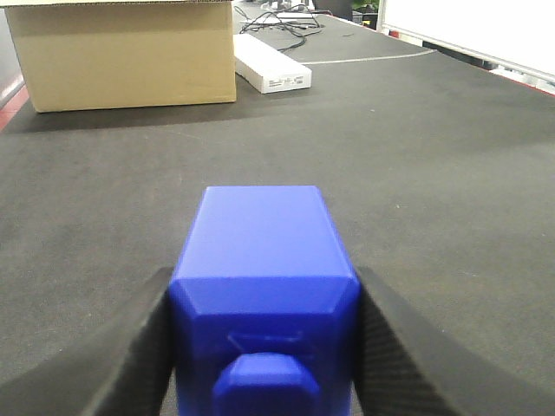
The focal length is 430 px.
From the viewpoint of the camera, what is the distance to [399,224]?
0.57 metres

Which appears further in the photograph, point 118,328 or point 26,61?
point 26,61

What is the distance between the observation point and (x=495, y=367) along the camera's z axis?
0.07 m

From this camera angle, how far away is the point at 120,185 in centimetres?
67.5

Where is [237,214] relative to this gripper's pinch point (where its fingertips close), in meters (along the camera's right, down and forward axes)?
(-0.009, -0.022, 0.011)

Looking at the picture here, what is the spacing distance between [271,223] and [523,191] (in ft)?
2.12

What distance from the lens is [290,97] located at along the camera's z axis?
1.06m

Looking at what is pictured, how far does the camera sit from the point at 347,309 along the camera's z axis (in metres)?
0.12

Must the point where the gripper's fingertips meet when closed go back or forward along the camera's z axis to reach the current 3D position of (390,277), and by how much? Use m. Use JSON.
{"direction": "forward", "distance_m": 0.359}

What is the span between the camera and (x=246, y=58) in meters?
1.22

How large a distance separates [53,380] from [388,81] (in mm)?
1215

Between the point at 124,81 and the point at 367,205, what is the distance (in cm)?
63.1

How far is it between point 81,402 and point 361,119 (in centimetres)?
91.3

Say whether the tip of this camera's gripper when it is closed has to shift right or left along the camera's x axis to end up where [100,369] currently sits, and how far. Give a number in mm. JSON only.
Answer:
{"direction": "left", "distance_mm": 27}

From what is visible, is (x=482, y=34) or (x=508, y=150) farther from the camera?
(x=482, y=34)

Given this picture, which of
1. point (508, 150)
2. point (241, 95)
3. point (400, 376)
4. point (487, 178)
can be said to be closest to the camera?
point (400, 376)

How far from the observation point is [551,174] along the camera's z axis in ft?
2.27

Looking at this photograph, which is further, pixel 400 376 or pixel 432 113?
pixel 432 113

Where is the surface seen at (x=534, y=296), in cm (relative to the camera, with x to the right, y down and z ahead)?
(28.0, 11.3, 45.1)

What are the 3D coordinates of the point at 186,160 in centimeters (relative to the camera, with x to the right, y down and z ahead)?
(-14.1, -5.0, 74.8)

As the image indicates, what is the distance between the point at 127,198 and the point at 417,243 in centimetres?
41.0

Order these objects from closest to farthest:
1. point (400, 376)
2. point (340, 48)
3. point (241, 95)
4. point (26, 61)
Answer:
1. point (400, 376)
2. point (26, 61)
3. point (241, 95)
4. point (340, 48)

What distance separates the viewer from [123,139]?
835 millimetres

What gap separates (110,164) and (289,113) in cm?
40.4

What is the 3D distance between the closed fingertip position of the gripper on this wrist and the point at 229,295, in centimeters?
2.8

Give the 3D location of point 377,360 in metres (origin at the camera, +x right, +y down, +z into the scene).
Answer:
(0.024, 0.038, 0.094)

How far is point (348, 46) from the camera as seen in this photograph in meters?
1.58
